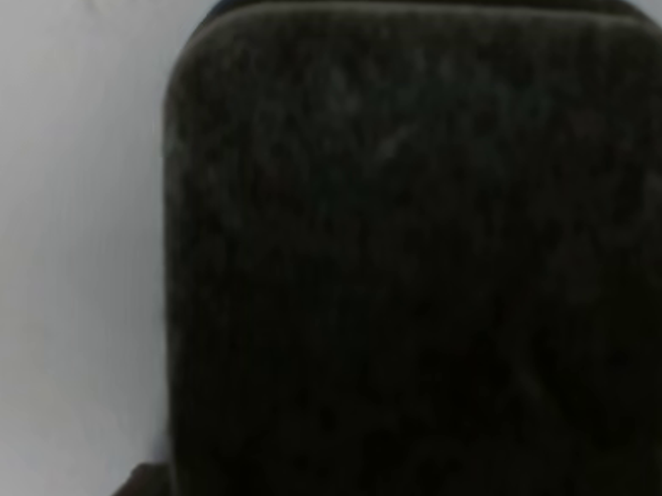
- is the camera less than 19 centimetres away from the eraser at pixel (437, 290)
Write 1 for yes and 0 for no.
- 1
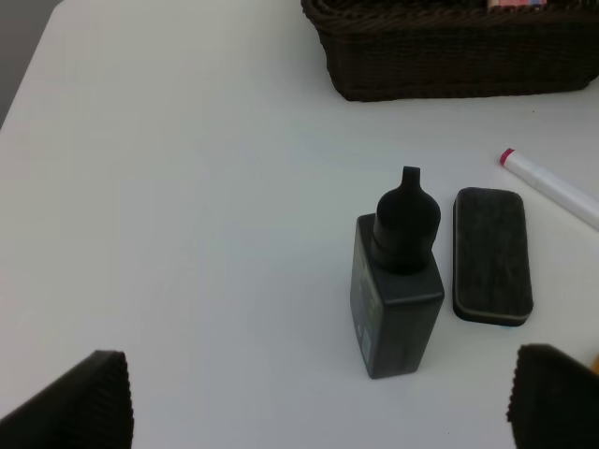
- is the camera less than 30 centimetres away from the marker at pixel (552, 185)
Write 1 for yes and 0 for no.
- 0
